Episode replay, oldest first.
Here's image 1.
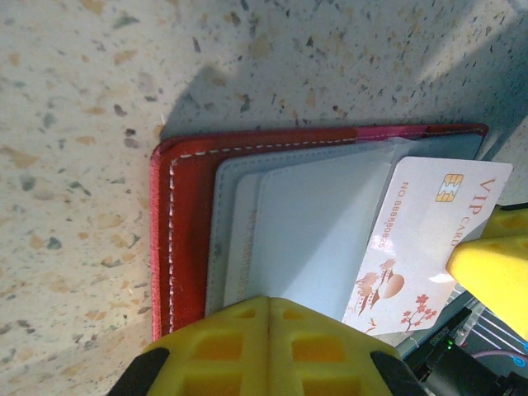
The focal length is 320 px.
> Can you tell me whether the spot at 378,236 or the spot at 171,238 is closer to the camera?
The nearer one is the spot at 171,238.
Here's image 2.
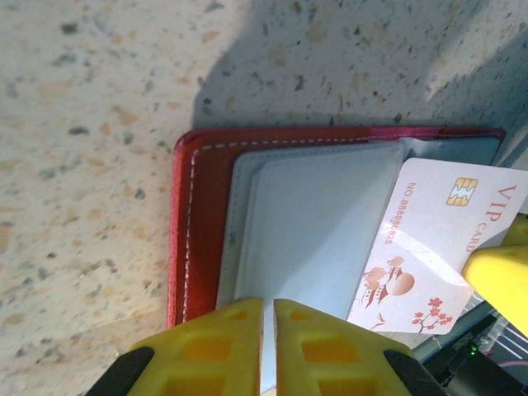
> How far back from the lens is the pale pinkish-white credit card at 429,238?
125 mm or so.
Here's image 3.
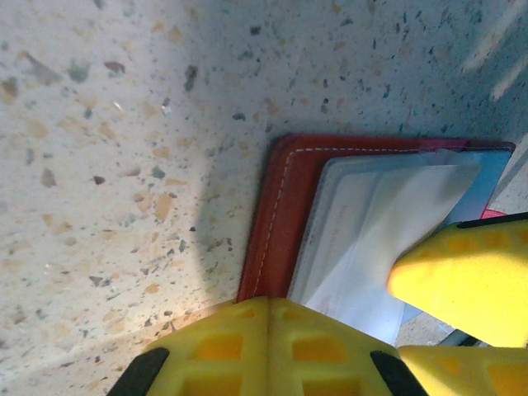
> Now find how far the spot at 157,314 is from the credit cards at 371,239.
My estimate is 72 mm.
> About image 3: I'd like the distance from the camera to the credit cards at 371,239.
Approximately 110 mm.
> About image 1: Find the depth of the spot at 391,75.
It's about 94 mm away.
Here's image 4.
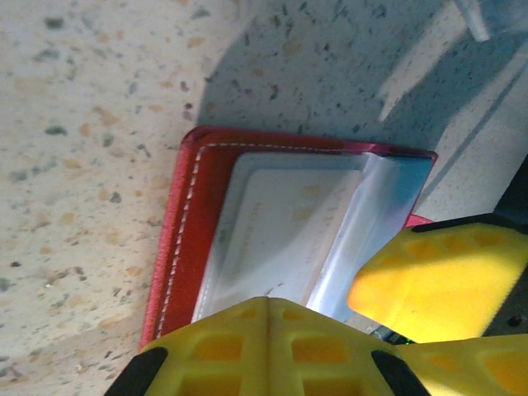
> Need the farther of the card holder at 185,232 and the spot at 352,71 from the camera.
It would be the spot at 352,71.
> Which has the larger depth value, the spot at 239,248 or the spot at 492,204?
Looks like the spot at 492,204.
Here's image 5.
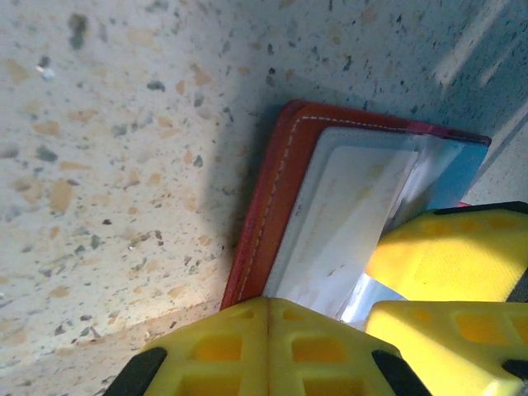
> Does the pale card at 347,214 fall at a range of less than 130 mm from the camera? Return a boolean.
true
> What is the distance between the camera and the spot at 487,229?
123 mm or so.
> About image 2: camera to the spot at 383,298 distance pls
About 135 mm from the camera.
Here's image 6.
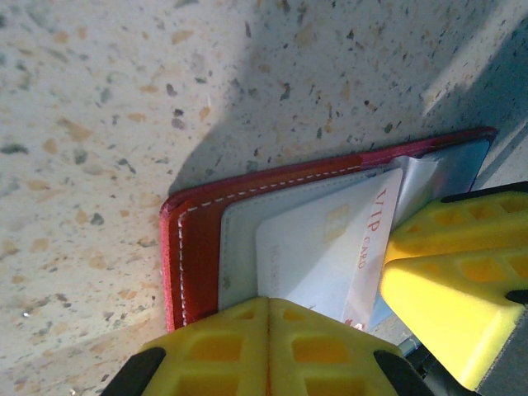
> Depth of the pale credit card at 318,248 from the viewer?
95 mm or so.
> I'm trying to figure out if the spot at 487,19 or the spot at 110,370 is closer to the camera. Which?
It's the spot at 110,370.
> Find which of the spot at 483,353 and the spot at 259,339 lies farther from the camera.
The spot at 483,353 is further.
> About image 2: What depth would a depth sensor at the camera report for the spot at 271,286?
About 93 mm.
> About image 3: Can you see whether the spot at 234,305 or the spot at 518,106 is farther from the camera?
I think the spot at 518,106.
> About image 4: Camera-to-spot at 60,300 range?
Looks like 66 mm.
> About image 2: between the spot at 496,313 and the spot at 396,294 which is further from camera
The spot at 496,313, it's more distant.
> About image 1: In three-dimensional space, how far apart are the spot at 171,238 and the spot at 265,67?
Roughly 41 mm.
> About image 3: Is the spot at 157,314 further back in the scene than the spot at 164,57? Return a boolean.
true
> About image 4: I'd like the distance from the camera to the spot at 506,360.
I'd say 75 mm.
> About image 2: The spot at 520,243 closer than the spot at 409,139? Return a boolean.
false
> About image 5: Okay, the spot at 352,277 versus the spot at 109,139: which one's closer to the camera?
Looks like the spot at 109,139.
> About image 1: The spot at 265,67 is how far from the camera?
I'd say 66 mm.
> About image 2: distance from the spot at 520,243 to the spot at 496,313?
About 397 mm apart.
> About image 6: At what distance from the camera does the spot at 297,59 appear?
About 66 mm from the camera.
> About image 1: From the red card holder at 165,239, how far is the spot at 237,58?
Approximately 39 mm.
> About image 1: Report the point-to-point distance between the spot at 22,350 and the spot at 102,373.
Looks like 22 mm.
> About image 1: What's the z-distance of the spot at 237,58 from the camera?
It's 61 mm away.
